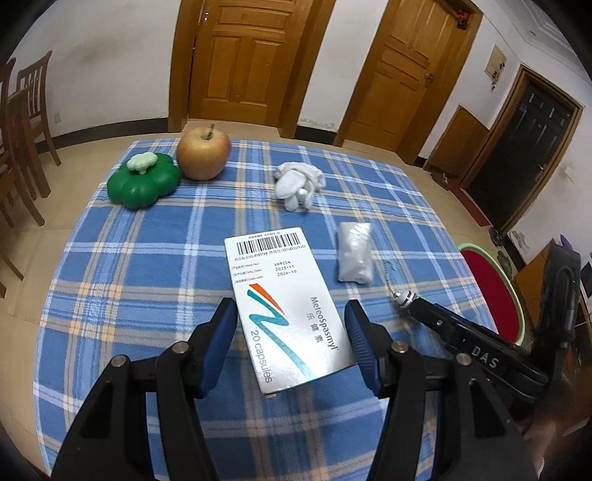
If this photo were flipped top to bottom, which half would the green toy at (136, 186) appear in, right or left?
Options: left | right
left
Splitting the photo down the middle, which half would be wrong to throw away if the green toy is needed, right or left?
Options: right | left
left
